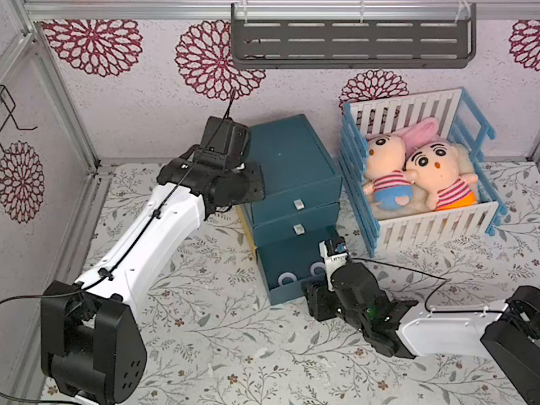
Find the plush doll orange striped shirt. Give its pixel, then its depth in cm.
(435, 167), 102.5 cm
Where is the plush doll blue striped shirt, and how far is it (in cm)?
(394, 192), 105.6 cm
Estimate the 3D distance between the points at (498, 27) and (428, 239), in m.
0.479
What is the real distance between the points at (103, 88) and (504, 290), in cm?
101.5
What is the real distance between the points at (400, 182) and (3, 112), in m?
0.797
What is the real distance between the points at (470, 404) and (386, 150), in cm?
53.3
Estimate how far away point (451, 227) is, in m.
1.045
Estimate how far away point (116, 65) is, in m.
1.065
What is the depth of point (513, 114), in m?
1.177
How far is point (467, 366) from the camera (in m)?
0.896
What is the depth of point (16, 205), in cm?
96.2
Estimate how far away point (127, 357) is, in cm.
49.1
